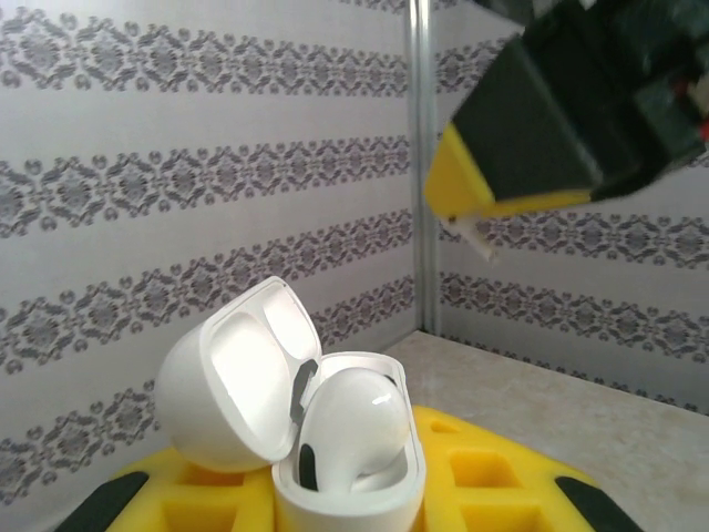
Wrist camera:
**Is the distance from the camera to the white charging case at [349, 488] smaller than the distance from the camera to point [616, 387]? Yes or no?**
yes

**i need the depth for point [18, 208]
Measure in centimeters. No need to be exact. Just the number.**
42

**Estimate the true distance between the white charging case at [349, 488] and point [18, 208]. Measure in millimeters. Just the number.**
487

